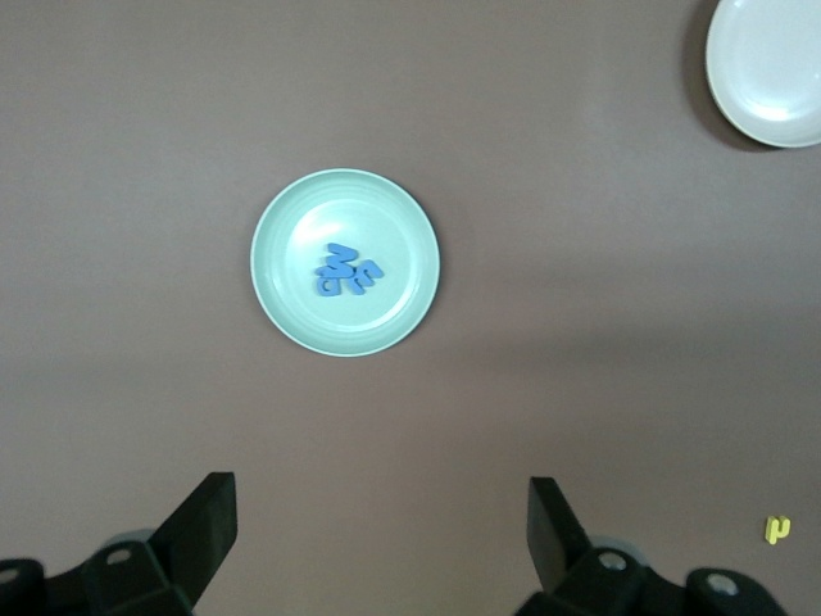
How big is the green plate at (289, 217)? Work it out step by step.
Physical span ≈ 20.2 cm
Edge pixels: (250, 263), (440, 263)
Span in the image = 440 - 250 = 190 px
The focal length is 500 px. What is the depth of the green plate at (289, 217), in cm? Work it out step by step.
Distance from the camera = focal length * physical span / span in the image = 500 * 20.2 / 190 = 53.2 cm
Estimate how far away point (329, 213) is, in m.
0.540
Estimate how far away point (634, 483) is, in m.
0.613
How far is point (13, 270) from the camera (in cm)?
54.4
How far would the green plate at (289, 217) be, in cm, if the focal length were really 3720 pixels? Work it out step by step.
Distance from the camera = focal length * physical span / span in the image = 3720 * 20.2 / 190 = 395.5 cm
